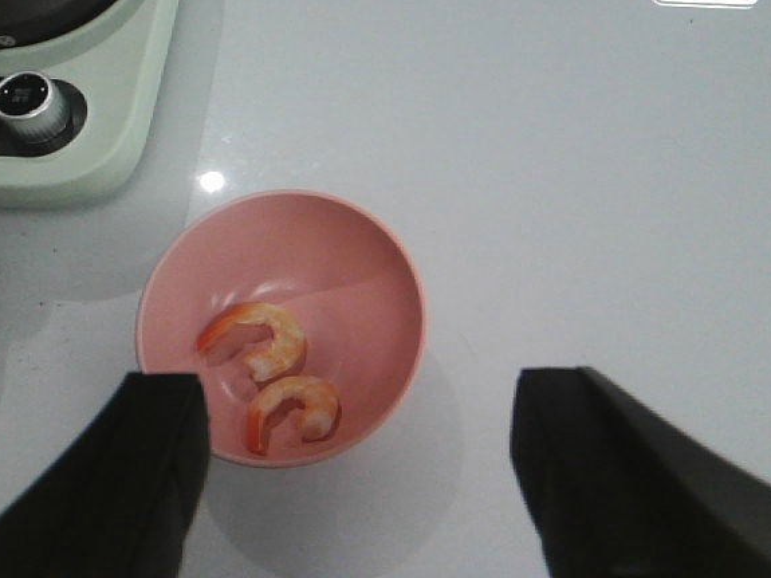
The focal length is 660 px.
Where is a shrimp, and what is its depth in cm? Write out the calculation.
Position in the image: (240, 323)
Endpoints: (218, 317), (300, 361)
Size in pixels = √((300 − 218)² + (361 − 317)²) = 93 px
Actual size ≈ 5.0 cm
Distance from the camera = focal length × actual size ÷ size in pixels = 660 × 5.0 ÷ 93 = 35.5 cm
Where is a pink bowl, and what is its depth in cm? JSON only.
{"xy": [301, 250], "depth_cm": 35.7}
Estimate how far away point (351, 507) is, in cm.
32.6
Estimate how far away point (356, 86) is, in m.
0.436
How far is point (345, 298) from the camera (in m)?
0.359
